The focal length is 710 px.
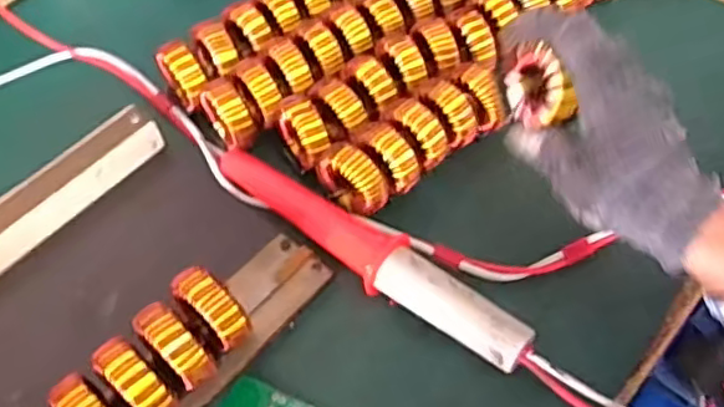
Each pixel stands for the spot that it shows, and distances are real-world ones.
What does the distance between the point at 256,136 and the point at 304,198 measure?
7.1 centimetres

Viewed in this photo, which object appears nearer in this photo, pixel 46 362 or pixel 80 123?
pixel 46 362

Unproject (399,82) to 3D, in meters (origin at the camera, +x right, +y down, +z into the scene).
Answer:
(0.027, -0.087, 0.508)

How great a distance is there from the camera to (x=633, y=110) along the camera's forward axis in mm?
346

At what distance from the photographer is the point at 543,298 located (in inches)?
17.93

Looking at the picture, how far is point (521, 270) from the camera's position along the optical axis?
45.6 cm

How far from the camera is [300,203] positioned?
1.555 ft

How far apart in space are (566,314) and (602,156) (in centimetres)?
13.9

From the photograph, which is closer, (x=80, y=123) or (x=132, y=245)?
(x=132, y=245)

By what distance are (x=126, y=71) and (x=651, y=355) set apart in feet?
1.45

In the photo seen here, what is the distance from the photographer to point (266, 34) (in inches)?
21.26

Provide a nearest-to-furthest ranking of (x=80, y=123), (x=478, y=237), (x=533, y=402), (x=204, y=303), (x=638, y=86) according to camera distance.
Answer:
(x=638, y=86)
(x=204, y=303)
(x=533, y=402)
(x=478, y=237)
(x=80, y=123)

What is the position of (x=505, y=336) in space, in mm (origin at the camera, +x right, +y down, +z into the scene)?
(82, 76, 400)

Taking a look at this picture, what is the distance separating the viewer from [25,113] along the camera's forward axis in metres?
0.55

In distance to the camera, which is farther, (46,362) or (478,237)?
(478,237)

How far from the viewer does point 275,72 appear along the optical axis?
0.52 meters

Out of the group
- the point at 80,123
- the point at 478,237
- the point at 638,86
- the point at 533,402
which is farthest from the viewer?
the point at 80,123

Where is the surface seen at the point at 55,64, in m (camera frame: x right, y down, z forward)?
(-0.243, -0.110, 0.570)

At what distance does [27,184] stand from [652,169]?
378 millimetres

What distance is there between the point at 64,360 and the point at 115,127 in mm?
163

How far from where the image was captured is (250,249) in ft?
1.55

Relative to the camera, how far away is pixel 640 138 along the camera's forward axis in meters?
0.34

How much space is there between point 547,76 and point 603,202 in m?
0.08
